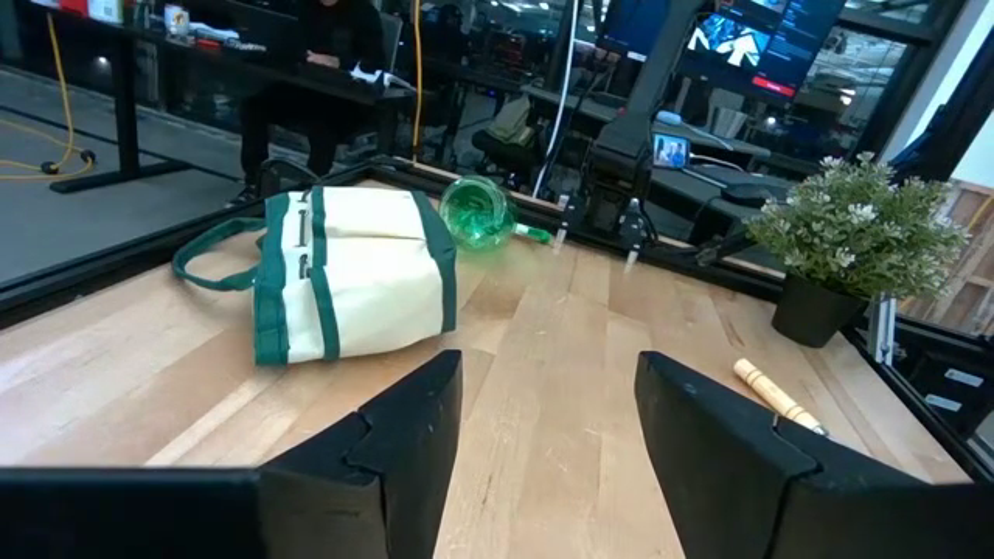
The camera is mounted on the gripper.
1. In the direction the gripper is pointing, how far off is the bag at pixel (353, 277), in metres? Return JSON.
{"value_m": 0.236}
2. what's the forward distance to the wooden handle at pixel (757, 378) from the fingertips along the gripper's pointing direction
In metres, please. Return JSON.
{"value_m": 0.323}
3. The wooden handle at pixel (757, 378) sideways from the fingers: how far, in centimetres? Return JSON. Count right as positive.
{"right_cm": 23.3}
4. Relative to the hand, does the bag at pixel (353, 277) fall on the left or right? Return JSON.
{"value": "left"}
